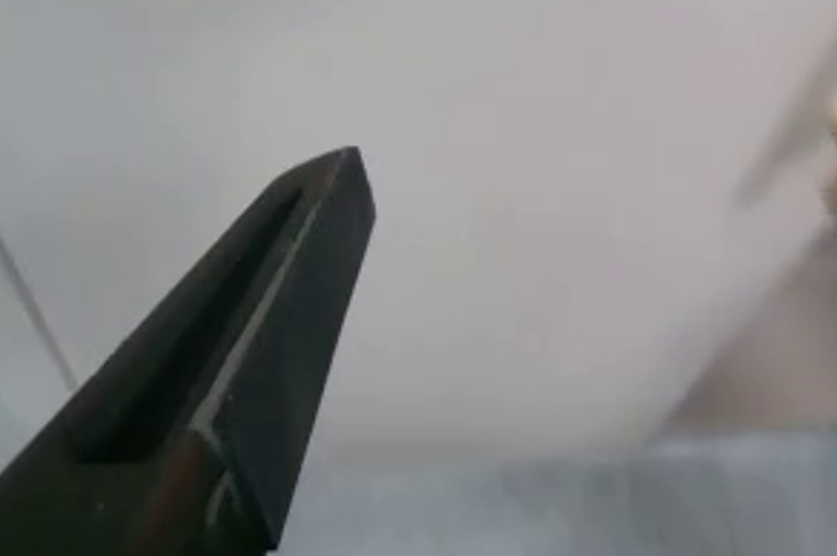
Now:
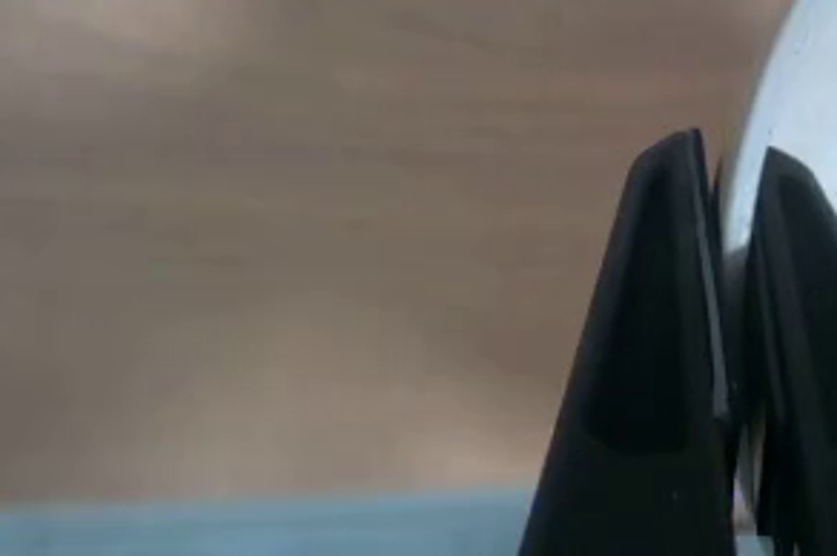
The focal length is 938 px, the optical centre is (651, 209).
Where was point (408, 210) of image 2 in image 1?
out of view
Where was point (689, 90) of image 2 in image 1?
out of view
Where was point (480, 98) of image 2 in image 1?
out of view
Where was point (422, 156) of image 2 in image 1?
out of view
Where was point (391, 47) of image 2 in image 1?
out of view
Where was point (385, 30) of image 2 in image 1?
out of view
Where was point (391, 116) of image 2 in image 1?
out of view
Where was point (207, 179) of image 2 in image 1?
out of view
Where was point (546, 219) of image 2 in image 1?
out of view
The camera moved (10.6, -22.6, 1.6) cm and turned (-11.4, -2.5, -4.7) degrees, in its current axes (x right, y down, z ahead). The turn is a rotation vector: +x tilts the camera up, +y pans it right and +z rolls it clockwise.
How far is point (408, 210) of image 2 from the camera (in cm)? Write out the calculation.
In image 1: out of view, so can't triangulate
Depth by eye ≈ 18.9 cm
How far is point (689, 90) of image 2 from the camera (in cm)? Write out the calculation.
In image 1: out of view, so can't triangulate
Depth by eye ≈ 22.4 cm
